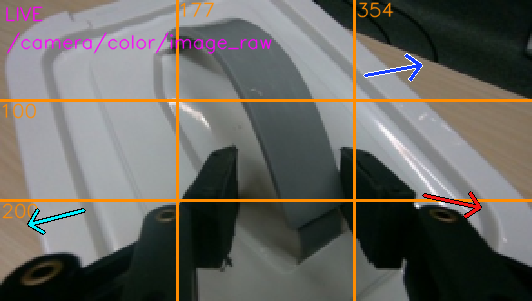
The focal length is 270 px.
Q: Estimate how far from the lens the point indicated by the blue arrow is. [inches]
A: 13.1
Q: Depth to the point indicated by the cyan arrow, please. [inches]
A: 9.1
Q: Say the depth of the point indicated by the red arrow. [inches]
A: 9.6
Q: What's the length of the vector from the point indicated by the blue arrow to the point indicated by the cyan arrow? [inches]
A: 17.2
